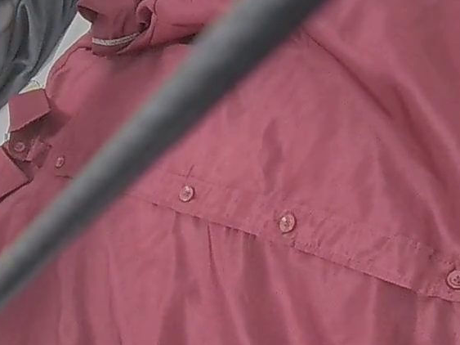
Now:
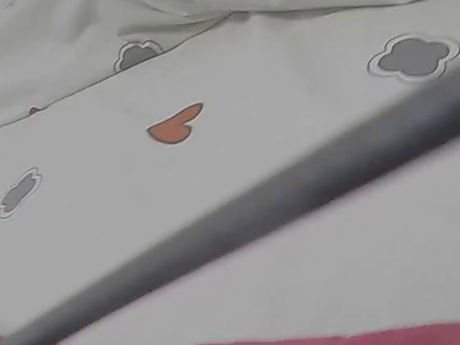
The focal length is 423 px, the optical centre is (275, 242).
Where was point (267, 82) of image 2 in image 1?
out of view
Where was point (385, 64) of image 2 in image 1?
out of view
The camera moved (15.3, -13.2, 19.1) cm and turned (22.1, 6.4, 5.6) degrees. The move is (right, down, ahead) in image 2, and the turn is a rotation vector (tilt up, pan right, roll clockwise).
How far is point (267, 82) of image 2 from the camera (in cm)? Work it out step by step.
Match in image 1: out of view, so can't triangulate
Depth ≈ 23.4 cm
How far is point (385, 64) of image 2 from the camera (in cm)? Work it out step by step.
Match in image 1: out of view, so can't triangulate
Depth ≈ 20.6 cm
